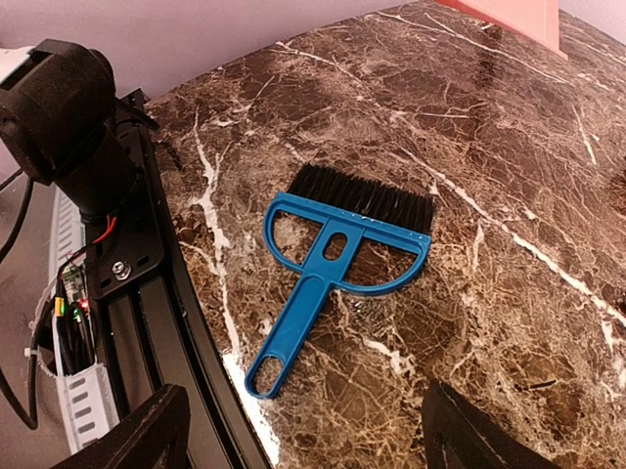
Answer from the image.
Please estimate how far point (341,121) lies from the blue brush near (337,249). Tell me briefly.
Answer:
Roughly 125 millimetres in a straight line.
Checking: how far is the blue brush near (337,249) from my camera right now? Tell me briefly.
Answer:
Its depth is about 206 millimetres.
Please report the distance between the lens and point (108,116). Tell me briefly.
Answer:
I'd say 198 millimetres.
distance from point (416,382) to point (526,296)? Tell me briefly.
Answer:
About 84 millimetres.
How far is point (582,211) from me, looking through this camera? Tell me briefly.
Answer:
Point (582,211) sits about 185 millimetres away.
